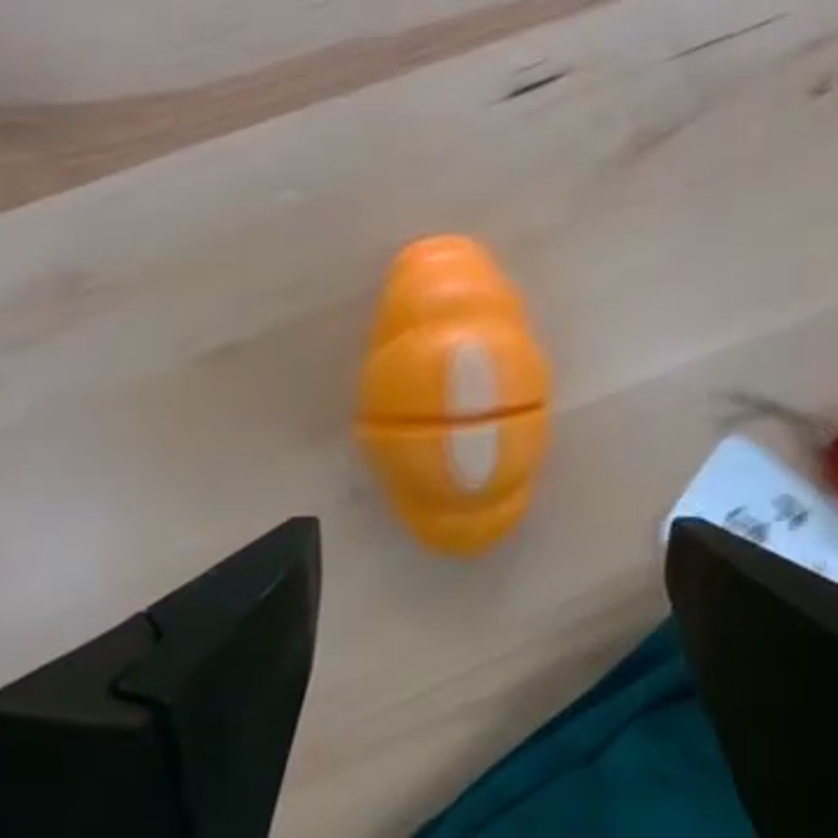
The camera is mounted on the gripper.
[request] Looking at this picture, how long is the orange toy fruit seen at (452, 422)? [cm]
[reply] 7.0
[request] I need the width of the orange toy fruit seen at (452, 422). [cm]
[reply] 4.1
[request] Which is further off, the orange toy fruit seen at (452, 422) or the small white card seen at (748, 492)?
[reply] small white card
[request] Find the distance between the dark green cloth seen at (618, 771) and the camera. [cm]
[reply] 19.1
